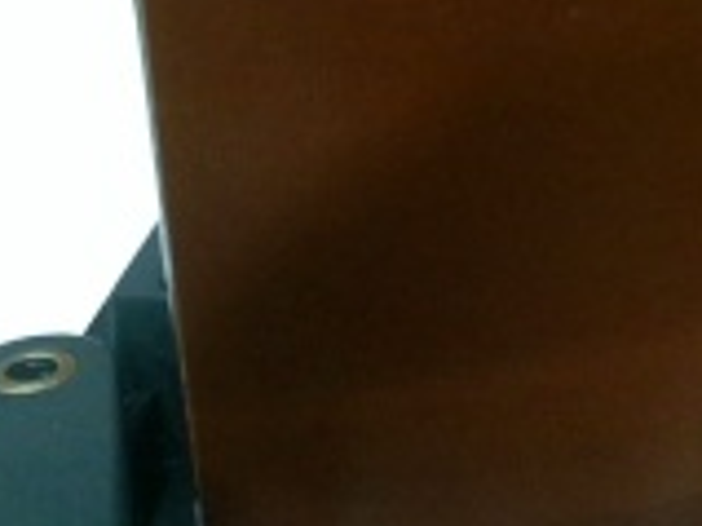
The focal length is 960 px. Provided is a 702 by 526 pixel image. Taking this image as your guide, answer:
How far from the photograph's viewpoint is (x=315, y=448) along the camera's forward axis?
66mm

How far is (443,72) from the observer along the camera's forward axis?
0.050 metres

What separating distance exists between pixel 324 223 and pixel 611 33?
0.063ft

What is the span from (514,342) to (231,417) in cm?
1.9

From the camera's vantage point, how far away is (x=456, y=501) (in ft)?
0.222

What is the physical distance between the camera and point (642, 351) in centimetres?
5.9

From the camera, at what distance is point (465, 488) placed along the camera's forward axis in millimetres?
67

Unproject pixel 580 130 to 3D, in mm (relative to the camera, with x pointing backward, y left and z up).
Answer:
(-51, -13, 7)

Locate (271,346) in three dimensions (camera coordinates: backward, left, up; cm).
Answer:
(-6.1, 0.5, -0.5)

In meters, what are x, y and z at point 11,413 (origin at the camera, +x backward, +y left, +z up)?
(-0.071, 0.024, -0.010)

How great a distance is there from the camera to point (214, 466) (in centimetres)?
6.7

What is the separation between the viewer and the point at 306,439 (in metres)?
0.065

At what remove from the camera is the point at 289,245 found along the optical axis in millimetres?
56

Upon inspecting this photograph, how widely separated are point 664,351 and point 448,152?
0.020m

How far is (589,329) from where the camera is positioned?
0.059 metres

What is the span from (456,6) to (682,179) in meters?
0.016

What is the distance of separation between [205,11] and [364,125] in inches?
0.40
